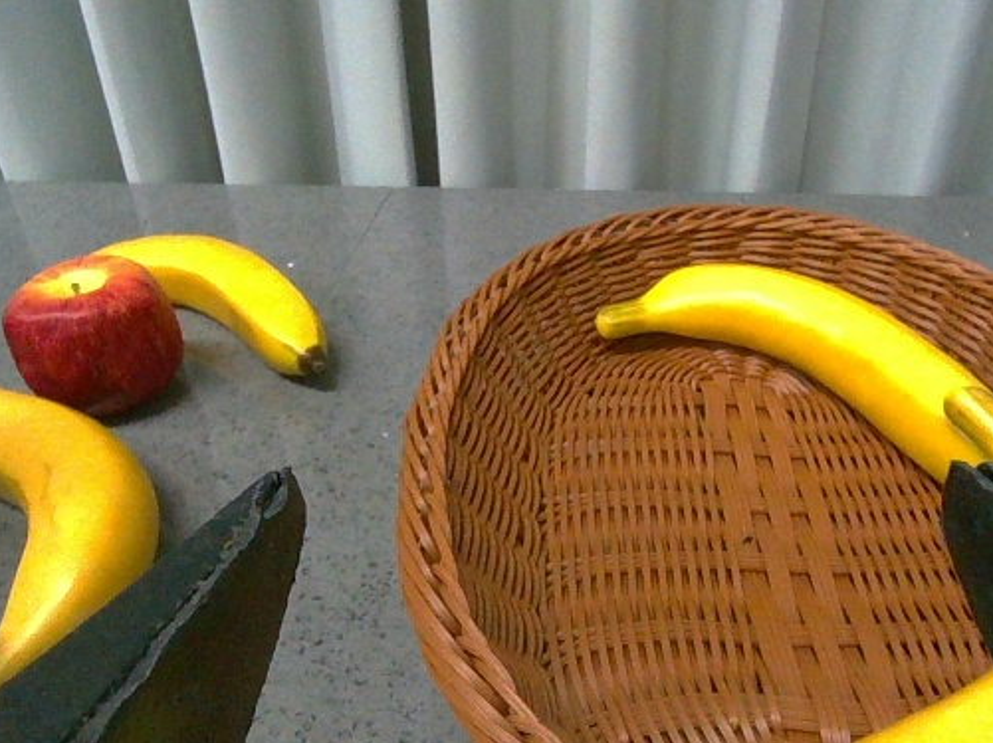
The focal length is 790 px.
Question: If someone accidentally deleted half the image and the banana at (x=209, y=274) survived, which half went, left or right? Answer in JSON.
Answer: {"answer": "right"}

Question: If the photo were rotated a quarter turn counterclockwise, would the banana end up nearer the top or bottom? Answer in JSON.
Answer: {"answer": "bottom"}

